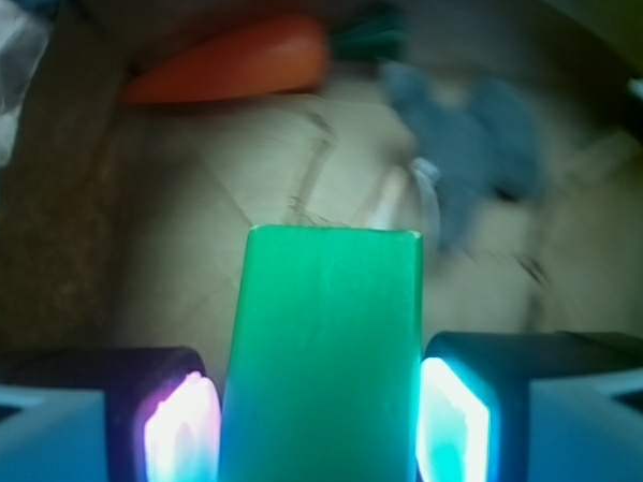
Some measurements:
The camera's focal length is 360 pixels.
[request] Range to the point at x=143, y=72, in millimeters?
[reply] Its depth is about 159 mm.
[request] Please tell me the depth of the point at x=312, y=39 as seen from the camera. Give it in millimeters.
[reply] About 151 mm from the camera.
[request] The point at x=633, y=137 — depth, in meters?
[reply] About 0.157 m from the camera.
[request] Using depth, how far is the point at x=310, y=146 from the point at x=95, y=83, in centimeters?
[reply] Straight line: 9.7 cm.
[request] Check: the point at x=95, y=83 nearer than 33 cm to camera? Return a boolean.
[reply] True
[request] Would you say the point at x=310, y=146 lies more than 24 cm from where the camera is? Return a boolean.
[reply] False
